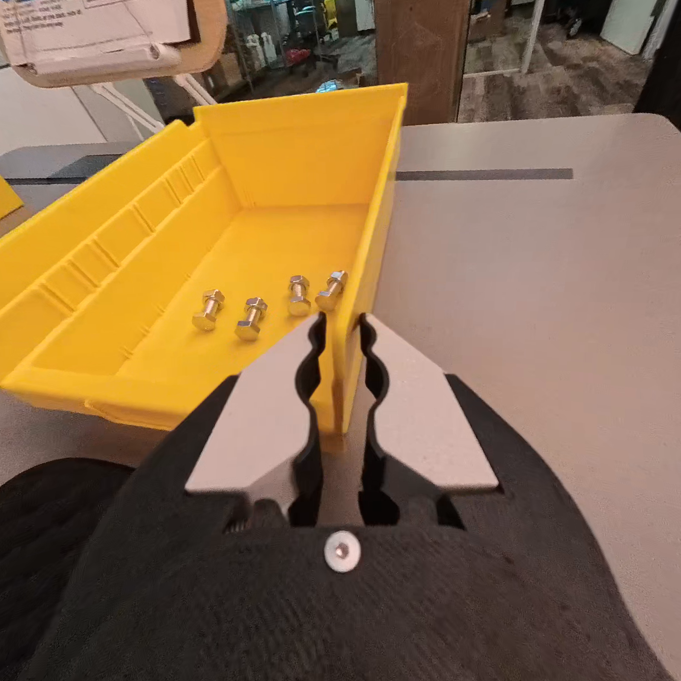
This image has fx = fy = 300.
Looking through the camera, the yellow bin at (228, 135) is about 0.314m away.
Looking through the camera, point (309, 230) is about 0.322m away.
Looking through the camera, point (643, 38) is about 2.543m away.
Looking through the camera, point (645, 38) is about 2.553m away.
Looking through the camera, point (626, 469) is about 0.149m away.
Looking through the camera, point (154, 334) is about 0.258m away.
